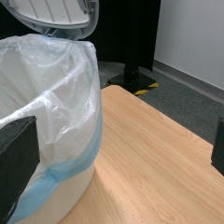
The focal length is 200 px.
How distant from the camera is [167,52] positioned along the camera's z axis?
1.74 metres

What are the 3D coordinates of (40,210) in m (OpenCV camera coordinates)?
(-0.098, 0.135, 0.274)

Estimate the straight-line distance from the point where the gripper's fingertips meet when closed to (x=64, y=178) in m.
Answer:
0.16

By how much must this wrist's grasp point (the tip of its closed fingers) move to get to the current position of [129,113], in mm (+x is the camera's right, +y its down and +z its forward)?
(39, -3, 427)

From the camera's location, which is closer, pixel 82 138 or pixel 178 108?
pixel 82 138

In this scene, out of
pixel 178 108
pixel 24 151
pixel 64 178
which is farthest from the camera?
pixel 178 108

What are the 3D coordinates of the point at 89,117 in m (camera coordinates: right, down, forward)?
(-0.025, 0.006, 0.221)

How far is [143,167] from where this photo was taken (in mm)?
409

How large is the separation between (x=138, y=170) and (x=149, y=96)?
1261 mm

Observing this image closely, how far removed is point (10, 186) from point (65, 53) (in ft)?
0.78

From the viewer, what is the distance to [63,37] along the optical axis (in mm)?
299

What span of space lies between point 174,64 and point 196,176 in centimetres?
149.3

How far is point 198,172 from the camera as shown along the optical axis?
0.39 meters

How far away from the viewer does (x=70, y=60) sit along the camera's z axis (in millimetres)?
281

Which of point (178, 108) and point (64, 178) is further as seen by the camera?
point (178, 108)

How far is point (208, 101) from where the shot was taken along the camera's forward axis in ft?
4.96

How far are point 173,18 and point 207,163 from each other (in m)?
1.42

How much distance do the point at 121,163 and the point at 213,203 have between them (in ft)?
0.58

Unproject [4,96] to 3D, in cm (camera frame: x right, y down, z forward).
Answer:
(-18.5, -2.6, 34.3)

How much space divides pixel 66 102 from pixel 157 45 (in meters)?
1.74

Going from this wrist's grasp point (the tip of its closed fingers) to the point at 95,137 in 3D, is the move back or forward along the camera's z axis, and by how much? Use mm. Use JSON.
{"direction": "forward", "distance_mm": 126}

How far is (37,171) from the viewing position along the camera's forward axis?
0.705ft

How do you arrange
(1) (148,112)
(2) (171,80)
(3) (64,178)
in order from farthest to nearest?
(2) (171,80) → (1) (148,112) → (3) (64,178)

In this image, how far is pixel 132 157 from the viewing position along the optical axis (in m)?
0.43

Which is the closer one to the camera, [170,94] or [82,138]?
[82,138]

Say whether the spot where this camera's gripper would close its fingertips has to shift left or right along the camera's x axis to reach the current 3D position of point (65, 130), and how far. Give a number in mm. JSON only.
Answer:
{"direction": "left", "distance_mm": 53}

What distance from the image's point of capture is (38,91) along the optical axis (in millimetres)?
355
